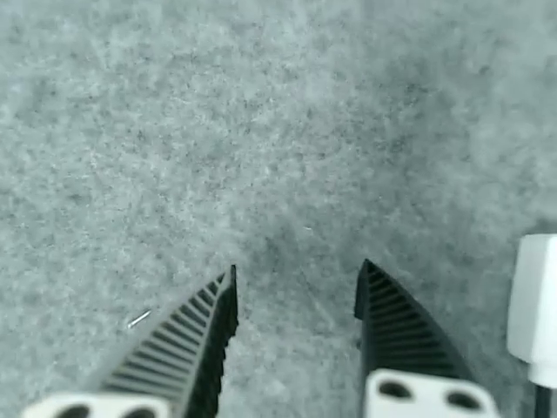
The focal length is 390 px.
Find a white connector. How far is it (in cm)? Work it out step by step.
Pixel: (533, 309)
Endpoints: (531, 234), (531, 380)
Size in pixels = 380 - 234 = 146 px
Actual size ≈ 5.7 cm
Depth = focal length · actual size / size in pixels = 390 · 5.7 / 146 = 15.2 cm
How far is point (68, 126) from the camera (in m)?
0.157
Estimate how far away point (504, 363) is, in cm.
16.3
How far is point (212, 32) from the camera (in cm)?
16.4
